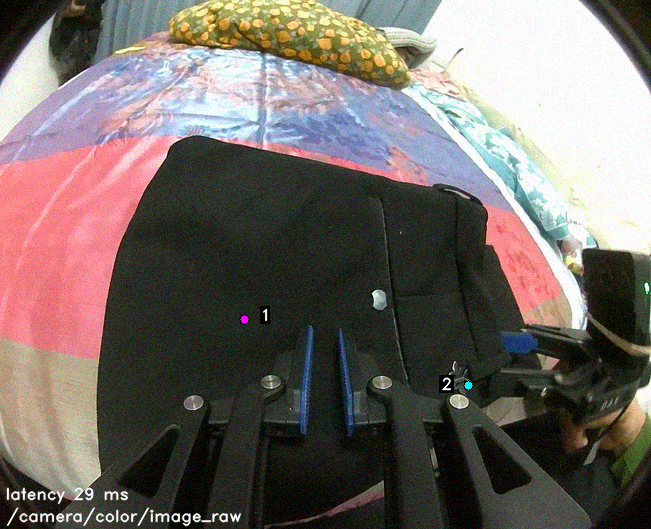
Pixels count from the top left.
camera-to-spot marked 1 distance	12.0 centimeters
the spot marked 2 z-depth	13.0 centimeters
